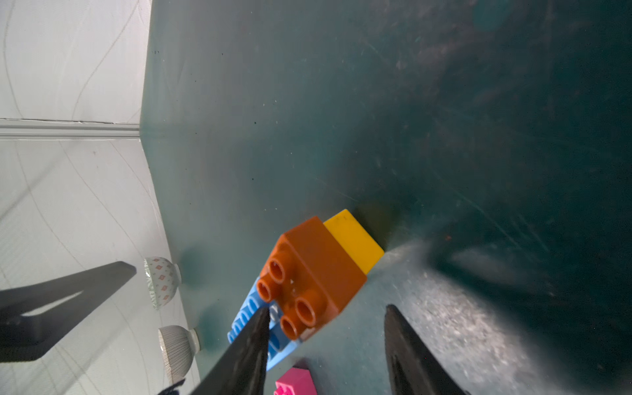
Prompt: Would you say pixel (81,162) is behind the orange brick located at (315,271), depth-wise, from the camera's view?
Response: yes

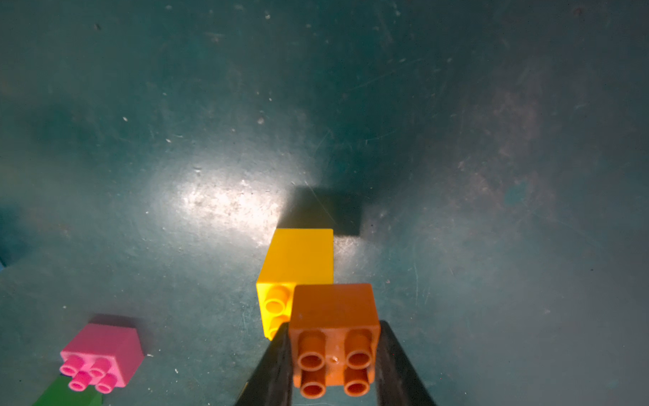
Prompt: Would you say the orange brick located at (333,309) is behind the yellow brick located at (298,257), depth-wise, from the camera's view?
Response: no

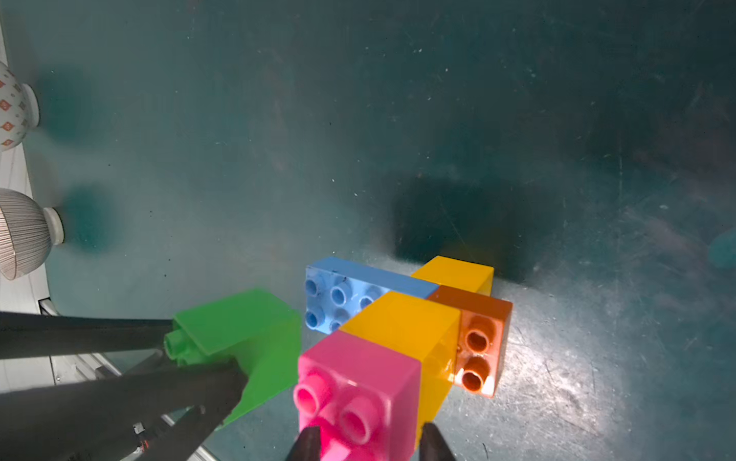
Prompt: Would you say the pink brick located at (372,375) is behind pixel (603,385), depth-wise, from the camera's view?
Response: no

